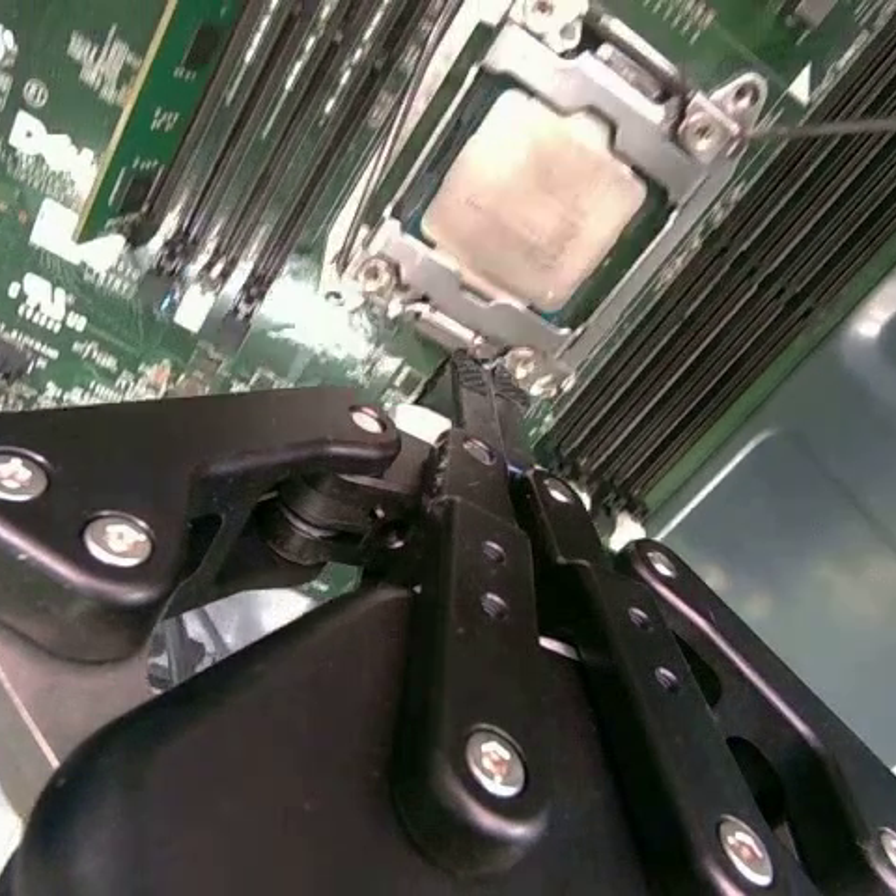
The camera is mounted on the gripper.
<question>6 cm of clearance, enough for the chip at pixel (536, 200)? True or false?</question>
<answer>True</answer>
